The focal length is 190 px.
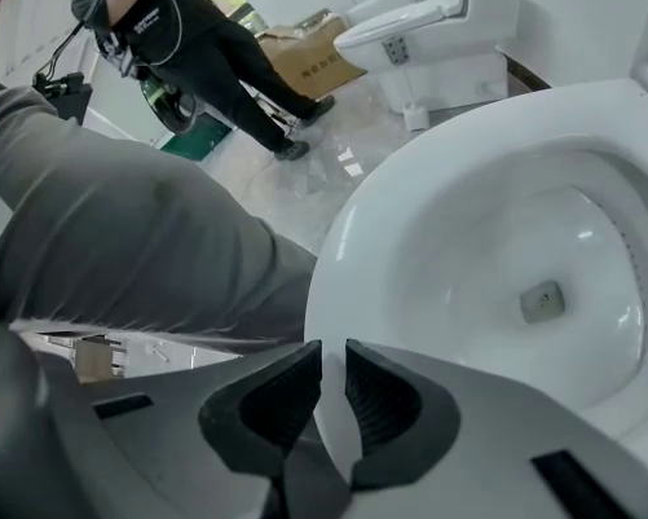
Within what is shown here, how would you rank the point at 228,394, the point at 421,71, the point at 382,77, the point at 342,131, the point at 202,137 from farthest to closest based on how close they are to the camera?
the point at 202,137
the point at 342,131
the point at 382,77
the point at 421,71
the point at 228,394

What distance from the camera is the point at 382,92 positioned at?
2.924 feet

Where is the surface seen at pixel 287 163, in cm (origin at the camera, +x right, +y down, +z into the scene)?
(-22.1, -56.6, 107.6)

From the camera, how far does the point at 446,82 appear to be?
0.527 meters

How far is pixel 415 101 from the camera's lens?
61.2cm

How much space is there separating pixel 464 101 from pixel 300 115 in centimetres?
96.1

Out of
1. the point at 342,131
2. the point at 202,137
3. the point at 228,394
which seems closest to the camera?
the point at 228,394

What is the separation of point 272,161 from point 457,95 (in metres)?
1.107

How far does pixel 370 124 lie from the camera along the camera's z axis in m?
0.837

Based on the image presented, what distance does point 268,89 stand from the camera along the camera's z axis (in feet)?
2.988

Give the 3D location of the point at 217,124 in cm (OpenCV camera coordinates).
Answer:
(-135.4, -165.5, 197.5)

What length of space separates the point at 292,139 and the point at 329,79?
1.815 ft

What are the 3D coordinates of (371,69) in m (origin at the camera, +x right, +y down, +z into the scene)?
(0.184, -0.760, 0.567)

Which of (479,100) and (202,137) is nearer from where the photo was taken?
(479,100)

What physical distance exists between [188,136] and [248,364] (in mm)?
2968

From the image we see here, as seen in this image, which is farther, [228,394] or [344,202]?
[344,202]

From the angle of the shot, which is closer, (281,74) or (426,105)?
(426,105)

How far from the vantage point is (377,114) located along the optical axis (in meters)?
0.842

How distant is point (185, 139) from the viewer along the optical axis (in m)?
1.949

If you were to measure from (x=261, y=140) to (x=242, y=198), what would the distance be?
0.395 m

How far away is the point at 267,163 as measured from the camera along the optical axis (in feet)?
3.977

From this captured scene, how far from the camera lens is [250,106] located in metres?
0.874

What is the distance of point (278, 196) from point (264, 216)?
0.135 meters
